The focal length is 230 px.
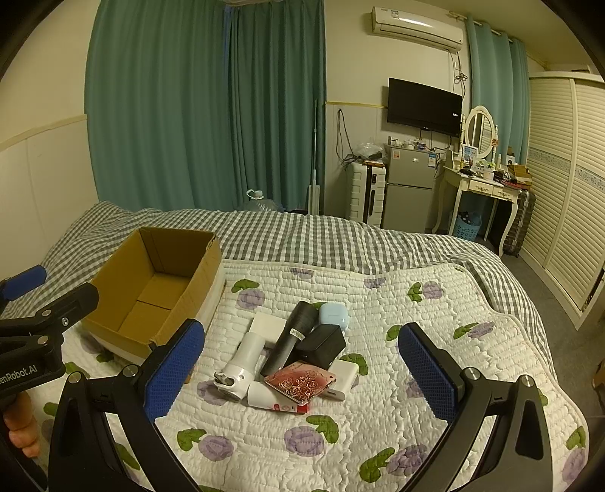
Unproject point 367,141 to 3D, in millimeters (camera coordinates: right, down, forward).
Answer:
(602, -1021, 1889)

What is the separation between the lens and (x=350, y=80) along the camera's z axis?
1642 mm

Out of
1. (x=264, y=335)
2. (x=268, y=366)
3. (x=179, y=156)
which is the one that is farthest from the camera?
(x=179, y=156)

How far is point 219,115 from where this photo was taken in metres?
1.76

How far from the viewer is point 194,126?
56.14 inches

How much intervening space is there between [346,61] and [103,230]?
220.1 centimetres

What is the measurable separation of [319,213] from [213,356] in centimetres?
214.6

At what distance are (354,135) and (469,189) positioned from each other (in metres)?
1.11

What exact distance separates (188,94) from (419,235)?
1721 millimetres

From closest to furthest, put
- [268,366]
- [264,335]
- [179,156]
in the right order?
[268,366], [264,335], [179,156]

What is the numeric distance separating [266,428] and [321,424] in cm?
6.7

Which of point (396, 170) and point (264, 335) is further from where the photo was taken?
point (396, 170)

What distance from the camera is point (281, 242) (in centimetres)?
50.6

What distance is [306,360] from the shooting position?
0.30 metres

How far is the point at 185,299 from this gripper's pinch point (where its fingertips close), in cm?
19.6

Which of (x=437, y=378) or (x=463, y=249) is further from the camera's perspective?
(x=463, y=249)

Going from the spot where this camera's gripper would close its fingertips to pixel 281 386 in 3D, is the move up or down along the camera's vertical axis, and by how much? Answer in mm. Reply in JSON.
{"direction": "down", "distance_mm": 121}

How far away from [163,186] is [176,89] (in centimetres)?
69.6

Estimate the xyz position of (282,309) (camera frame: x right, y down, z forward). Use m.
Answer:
(-0.031, 0.093, 0.386)

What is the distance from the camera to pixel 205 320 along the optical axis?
31.2cm

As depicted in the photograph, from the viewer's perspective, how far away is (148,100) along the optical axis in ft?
3.06

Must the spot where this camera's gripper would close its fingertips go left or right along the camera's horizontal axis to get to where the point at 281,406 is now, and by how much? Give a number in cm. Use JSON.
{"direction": "left", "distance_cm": 2.5}

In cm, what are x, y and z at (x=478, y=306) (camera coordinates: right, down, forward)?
(31.1, 9.2, 31.5)

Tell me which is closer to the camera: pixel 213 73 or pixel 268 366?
pixel 268 366

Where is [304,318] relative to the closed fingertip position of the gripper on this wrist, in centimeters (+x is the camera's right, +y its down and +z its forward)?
(0.4, 6.5, 22.9)

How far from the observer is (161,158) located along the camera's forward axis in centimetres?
118.0

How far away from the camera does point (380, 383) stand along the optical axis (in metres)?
0.27
